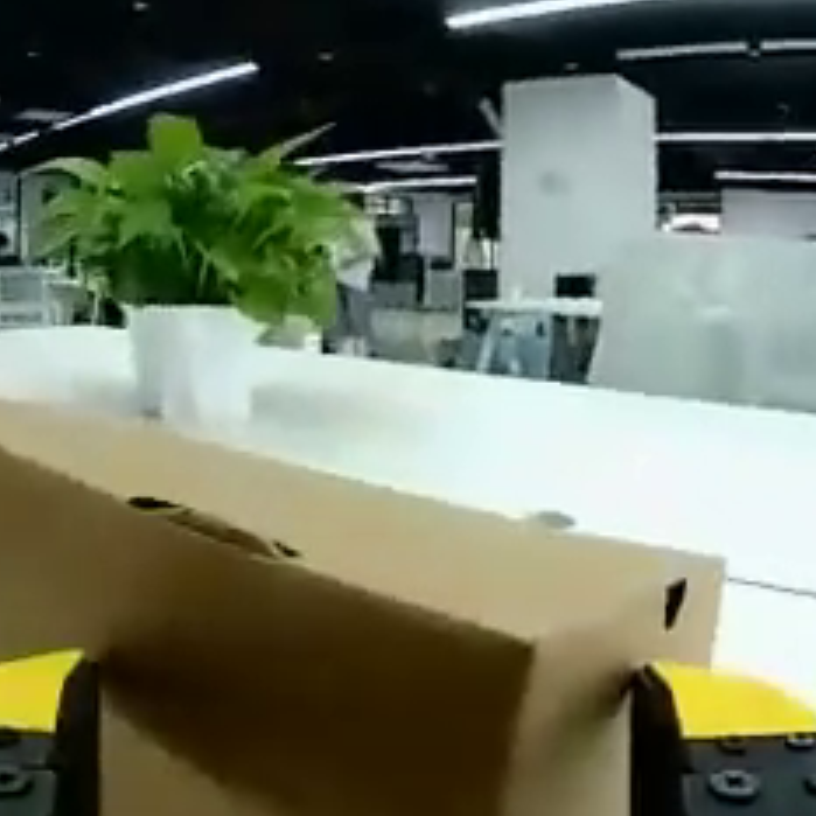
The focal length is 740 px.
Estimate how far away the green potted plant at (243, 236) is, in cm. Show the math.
Real span ≈ 25.9 cm
Endpoints: (122, 304), (331, 189)
Apparent span = √((331 − 122)² + (304 − 189)²) = 239 px
Distance from the camera = focal length × real span ÷ apparent span = 740 × 25.9 ÷ 239 = 80.2 cm
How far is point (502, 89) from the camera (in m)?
5.347
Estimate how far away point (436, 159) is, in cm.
525.3
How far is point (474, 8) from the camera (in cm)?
392.3
